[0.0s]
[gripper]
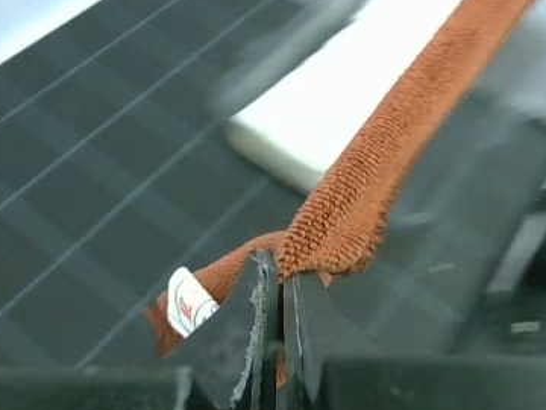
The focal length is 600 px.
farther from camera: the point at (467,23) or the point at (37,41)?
The point at (37,41)
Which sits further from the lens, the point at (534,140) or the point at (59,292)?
The point at (534,140)
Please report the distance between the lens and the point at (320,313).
9.9 cm
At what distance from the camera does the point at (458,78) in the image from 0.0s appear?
16.7 cm
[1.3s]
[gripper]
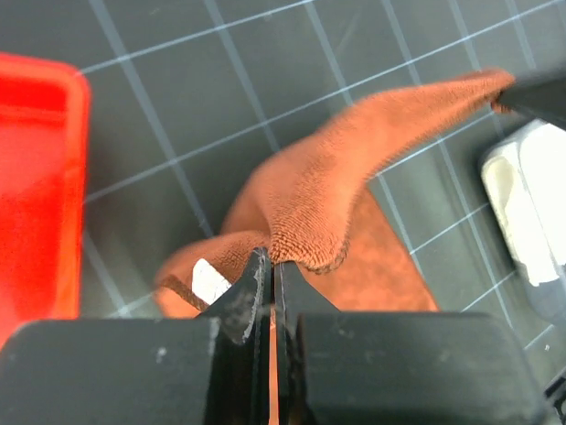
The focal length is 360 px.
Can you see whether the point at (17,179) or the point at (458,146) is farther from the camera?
The point at (458,146)
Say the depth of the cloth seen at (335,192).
14.9 cm
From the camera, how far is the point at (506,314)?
50.3 cm
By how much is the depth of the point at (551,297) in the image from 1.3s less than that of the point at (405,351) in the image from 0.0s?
16.5 cm
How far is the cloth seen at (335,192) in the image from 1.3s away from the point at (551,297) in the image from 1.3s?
48.9 cm
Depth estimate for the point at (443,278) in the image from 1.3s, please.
46.6 cm
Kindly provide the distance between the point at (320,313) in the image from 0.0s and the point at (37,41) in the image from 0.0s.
87.7 cm
